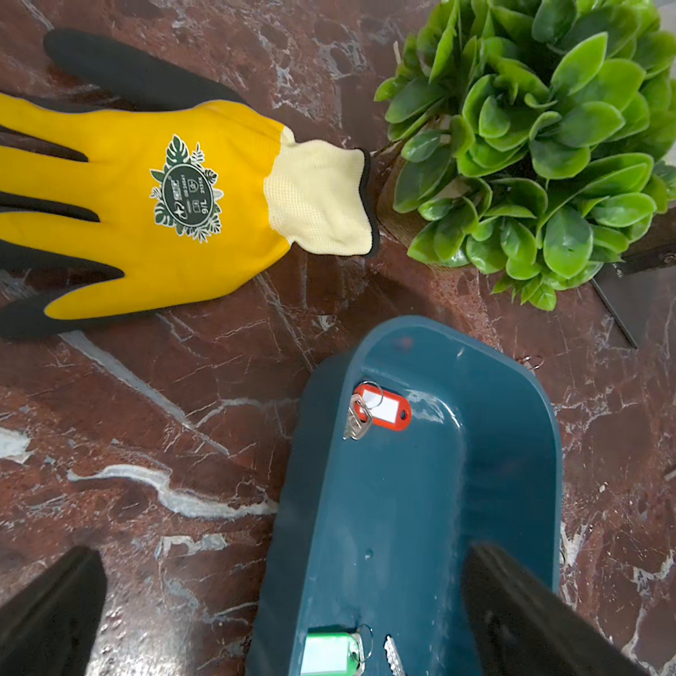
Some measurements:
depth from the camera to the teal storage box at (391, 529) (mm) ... 250
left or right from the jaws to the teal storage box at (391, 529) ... right
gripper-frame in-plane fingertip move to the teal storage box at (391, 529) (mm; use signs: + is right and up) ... (70, -124)
